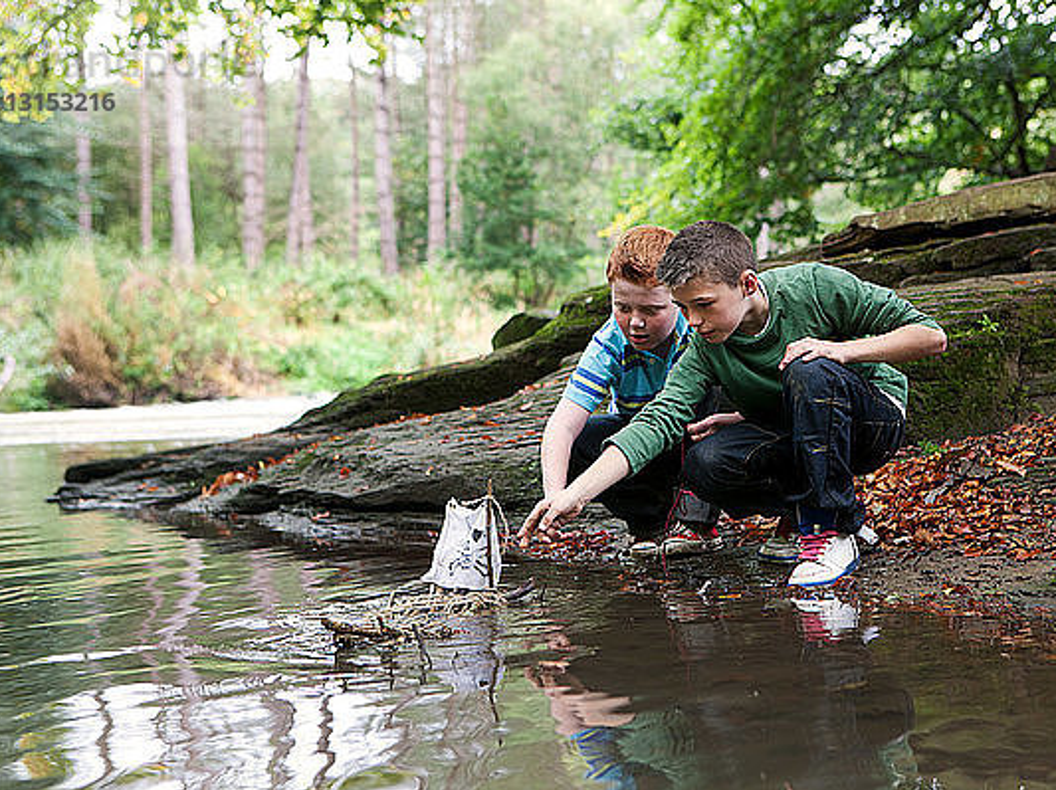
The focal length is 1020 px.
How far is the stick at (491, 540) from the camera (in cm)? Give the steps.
Endpoints: (490, 478), (494, 589)
Real size ≈ 38.4 cm
Apparent size = √((494 - 490)² + (589 - 478)²) = 111 px
Depth = focal length · real size / apparent size = 1020 · 38.4 / 111 = 352.9 cm
